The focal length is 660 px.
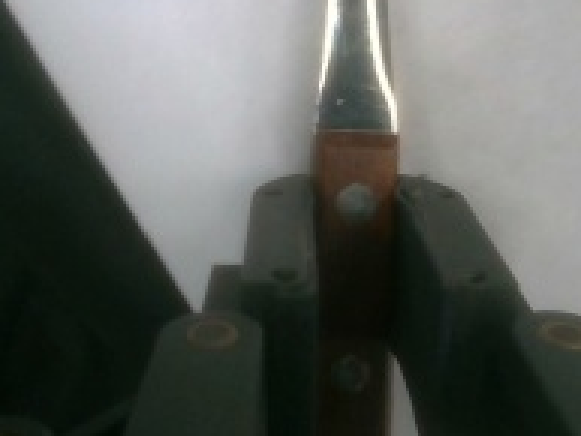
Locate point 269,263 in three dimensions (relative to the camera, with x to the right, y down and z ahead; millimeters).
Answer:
(-2, 5, 76)

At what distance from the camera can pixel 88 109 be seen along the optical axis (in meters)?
0.111

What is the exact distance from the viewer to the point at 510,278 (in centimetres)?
7.4

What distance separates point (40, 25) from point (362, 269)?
0.068 m

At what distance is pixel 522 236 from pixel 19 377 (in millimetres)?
133

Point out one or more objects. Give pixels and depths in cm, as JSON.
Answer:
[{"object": "metal fork", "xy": [356, 49], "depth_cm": 9.1}]

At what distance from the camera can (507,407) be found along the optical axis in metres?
0.071

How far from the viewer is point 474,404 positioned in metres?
0.076

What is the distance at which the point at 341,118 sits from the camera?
3.57 inches

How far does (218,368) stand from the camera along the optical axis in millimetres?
64

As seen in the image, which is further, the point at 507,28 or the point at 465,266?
the point at 507,28

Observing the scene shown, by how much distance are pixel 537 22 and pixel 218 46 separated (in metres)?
0.055

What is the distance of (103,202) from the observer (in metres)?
0.152

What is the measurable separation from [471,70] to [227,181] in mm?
46

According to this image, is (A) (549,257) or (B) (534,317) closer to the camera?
(B) (534,317)

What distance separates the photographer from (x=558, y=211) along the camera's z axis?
0.116m

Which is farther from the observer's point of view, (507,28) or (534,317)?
(507,28)

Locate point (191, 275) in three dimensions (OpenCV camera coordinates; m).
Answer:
(-0.018, 0.010, 0.117)
